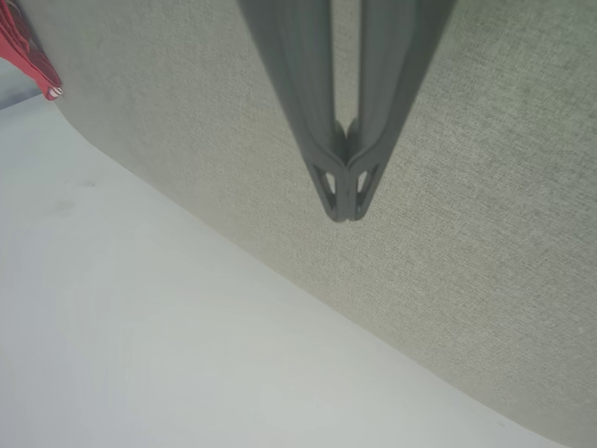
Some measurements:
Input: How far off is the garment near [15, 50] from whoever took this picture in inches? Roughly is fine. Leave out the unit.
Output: 18
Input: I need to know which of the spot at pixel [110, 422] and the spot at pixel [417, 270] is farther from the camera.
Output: spot at pixel [110, 422]
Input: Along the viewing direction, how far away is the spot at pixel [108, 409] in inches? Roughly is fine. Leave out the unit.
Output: 22
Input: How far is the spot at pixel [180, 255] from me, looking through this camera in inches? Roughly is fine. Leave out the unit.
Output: 29
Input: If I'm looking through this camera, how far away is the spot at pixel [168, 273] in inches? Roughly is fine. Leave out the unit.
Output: 28
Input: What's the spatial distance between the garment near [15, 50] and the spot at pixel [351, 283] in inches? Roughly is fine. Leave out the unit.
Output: 22
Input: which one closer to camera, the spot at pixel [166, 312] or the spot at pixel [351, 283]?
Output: spot at pixel [351, 283]
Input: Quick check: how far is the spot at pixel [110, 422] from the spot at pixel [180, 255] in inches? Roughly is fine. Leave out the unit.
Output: 14
